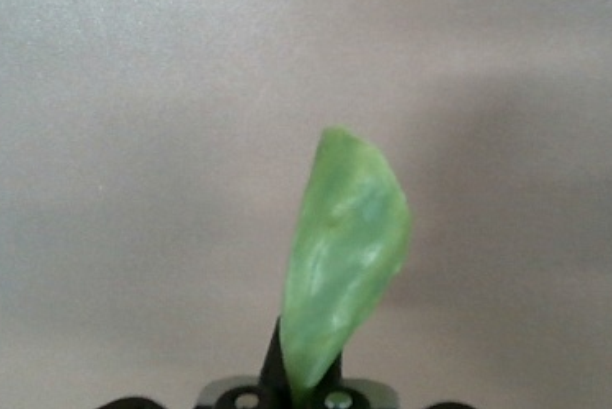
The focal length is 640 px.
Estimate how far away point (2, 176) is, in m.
0.239
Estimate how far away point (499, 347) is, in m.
0.243
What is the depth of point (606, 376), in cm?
24.3
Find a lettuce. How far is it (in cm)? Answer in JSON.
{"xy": [343, 255], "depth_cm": 13.9}
